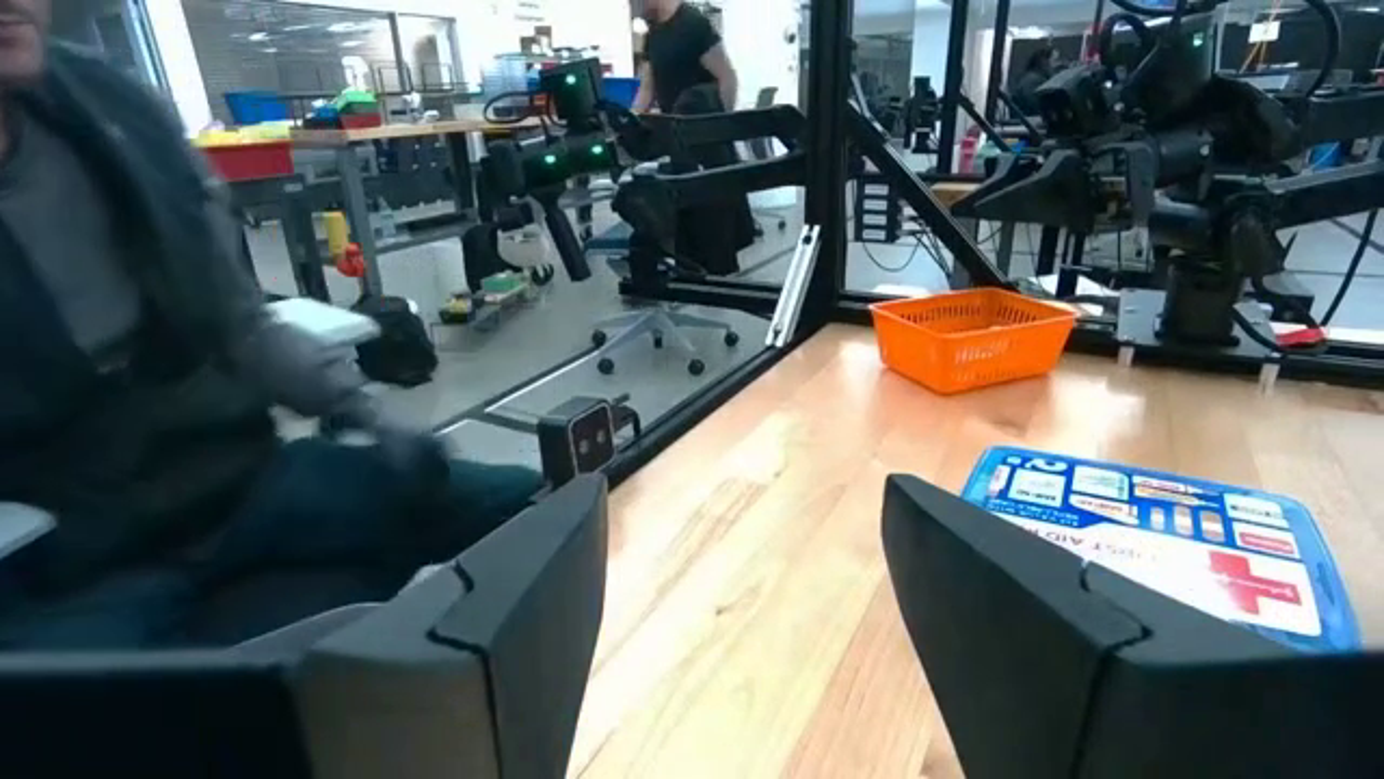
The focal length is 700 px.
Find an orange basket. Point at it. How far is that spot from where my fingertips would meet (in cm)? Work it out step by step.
Where the fingertips would meet: at (757, 508), depth: about 10.9 cm
Orange basket: at (967, 338), depth: about 57.7 cm
Forward = object depth - fingertip depth = 57.7 - 10.9 = 46.8 cm
Right of the fingertips: about 21.9 cm
Down from the fingertips: about -6.0 cm
Total distance = sqrt(forward^2 + right^2 + down^2) = sqrt(46.8^2 + 21.9^2 + (-6.0)^2) = 52.0 cm
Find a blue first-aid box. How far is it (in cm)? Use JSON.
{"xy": [1214, 542], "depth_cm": 32.3}
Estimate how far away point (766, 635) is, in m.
0.351
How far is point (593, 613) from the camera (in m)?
0.093
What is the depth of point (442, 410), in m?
2.648
